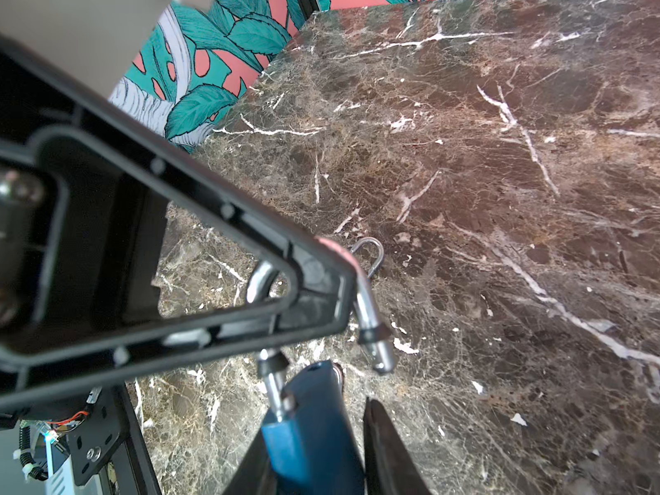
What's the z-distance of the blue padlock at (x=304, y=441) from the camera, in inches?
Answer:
It's roughly 2.5 in from the lens.
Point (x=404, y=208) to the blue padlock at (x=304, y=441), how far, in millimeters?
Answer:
approx 265 mm
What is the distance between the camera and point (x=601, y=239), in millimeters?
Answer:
That's 218 mm.
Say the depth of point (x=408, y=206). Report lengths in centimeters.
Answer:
Maybe 30.1 cm.
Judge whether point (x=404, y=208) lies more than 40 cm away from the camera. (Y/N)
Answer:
N
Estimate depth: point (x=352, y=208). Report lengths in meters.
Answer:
I'd estimate 0.331 m.
